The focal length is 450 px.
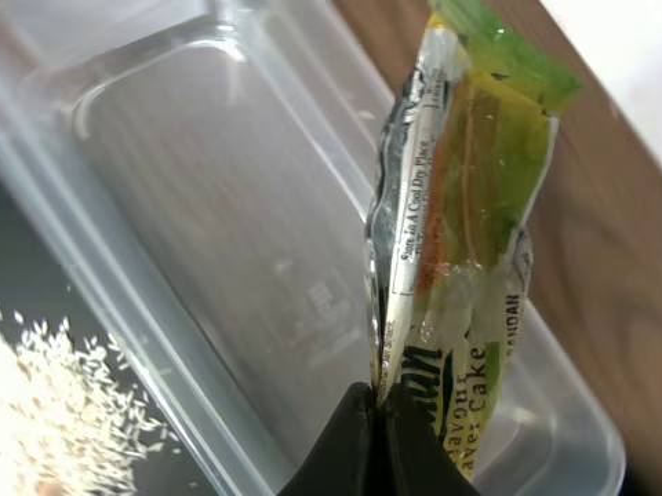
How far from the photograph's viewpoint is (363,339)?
266 millimetres

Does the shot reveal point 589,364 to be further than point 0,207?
Yes

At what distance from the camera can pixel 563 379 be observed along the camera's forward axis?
278 millimetres

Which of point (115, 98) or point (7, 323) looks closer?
point (7, 323)

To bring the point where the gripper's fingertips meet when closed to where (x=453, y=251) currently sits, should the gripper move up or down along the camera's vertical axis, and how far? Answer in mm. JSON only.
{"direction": "up", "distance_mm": 33}

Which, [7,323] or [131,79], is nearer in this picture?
[7,323]

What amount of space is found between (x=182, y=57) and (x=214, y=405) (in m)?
0.21

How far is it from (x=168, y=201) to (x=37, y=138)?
77 mm

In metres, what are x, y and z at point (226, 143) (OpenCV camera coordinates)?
(-0.061, -0.062, 0.274)

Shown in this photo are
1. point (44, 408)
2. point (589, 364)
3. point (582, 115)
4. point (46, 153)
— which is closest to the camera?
point (44, 408)

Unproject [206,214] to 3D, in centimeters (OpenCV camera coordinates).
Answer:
(-7.1, -1.9, 26.6)

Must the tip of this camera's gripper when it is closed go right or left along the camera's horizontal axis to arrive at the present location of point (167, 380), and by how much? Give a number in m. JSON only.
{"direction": "left", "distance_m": 0.095}

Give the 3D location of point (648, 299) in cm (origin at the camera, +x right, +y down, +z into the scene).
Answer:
(22.4, 3.6, 29.4)

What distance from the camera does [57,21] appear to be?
0.906ft

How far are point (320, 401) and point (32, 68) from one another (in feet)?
0.83

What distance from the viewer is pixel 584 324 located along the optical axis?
11.25 inches

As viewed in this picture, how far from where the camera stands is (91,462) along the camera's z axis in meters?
0.24

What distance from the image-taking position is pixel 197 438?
24.6 centimetres

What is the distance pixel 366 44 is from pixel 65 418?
279mm

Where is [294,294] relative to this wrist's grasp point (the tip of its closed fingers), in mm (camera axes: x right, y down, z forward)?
(-29, -7, 169)

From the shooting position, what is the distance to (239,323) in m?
0.26

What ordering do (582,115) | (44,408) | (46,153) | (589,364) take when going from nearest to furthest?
(44,408) → (46,153) → (589,364) → (582,115)

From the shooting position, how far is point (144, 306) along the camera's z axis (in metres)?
0.25

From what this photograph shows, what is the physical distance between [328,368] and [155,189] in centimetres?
14.3

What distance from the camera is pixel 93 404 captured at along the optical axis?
242 mm

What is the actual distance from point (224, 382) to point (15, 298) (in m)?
0.11

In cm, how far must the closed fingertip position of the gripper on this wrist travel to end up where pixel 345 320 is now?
17.1
